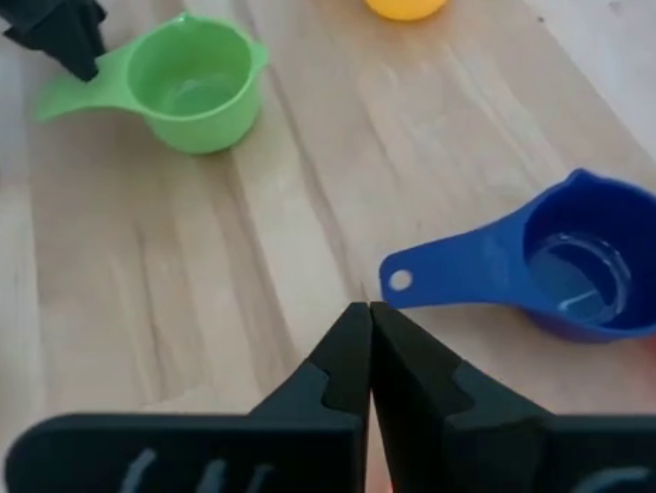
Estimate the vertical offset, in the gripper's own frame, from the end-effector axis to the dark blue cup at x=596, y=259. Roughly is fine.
down 0.03 m
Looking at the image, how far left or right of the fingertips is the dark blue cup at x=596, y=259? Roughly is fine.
right 0.13 m
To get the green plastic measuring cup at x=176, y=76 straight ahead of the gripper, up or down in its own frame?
up
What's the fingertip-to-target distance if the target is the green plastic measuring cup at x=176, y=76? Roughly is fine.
0.25 m
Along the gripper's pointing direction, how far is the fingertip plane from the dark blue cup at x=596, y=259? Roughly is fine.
0.12 m
